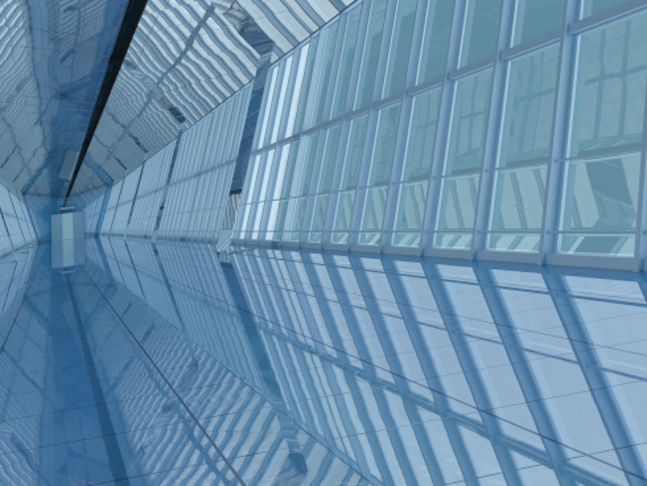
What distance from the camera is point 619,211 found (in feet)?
113

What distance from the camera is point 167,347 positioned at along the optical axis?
873cm

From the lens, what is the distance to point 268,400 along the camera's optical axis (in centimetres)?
589

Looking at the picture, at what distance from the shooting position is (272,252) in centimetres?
2259

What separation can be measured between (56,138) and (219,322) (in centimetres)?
3033

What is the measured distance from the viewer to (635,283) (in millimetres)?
8835

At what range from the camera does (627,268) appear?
32.6 ft

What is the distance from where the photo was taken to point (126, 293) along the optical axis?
51.5 feet

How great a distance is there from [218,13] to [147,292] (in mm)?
4870

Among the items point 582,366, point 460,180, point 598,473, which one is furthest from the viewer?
point 460,180

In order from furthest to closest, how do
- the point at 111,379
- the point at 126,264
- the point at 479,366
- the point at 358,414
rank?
the point at 126,264, the point at 111,379, the point at 479,366, the point at 358,414

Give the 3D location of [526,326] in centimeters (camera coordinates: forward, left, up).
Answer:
(724, -120, -46)

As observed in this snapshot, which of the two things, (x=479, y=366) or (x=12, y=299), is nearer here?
(x=479, y=366)

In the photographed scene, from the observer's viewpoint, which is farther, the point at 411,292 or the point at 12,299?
the point at 12,299

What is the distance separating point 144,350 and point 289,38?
58.1 ft

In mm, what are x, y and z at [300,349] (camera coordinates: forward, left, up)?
(7640, 134, -594)

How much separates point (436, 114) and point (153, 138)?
21.6 meters

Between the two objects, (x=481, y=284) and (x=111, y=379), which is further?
(x=481, y=284)

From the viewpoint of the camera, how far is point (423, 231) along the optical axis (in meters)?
15.5

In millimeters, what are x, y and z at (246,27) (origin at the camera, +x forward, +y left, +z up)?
(21033, 1480, 3786)

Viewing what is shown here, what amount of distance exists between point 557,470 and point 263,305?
24.4 feet

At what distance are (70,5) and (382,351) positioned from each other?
987 cm

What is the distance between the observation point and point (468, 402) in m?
5.15
